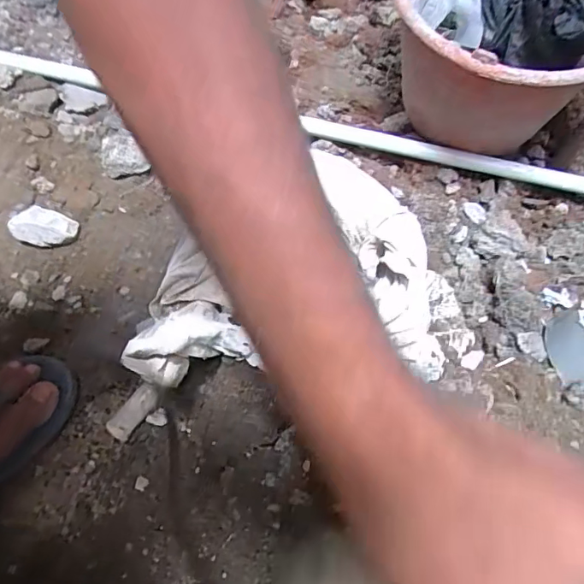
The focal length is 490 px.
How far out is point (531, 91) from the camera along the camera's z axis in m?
0.492

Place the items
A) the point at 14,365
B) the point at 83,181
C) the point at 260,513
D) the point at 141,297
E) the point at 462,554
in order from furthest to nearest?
the point at 83,181 → the point at 141,297 → the point at 14,365 → the point at 260,513 → the point at 462,554

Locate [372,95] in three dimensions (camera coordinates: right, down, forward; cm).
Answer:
(12.2, -29.9, 73.0)

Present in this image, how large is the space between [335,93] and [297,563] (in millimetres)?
692

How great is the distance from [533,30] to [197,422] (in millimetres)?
573

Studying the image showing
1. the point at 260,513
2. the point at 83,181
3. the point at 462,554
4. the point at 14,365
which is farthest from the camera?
the point at 83,181

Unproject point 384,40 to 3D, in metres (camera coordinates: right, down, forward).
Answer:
(0.142, -0.387, 0.734)

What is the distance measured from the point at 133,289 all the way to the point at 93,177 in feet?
0.590

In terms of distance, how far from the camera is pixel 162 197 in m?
0.659

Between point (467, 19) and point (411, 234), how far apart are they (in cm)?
29.8

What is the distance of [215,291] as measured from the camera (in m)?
0.484

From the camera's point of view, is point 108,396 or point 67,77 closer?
point 108,396

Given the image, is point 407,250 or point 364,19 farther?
point 364,19

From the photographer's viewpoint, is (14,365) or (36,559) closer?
(36,559)

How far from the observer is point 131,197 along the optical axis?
667 millimetres

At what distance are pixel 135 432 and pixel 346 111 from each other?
0.523m

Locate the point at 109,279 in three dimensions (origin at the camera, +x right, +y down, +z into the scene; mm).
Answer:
(-215, -16, 607)

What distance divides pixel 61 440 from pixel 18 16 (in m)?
0.699

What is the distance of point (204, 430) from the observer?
0.487 m

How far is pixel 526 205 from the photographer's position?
66.6 centimetres

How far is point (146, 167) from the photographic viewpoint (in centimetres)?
65.0

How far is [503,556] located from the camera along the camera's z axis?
0.128 m

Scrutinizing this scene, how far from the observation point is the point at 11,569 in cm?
46.2
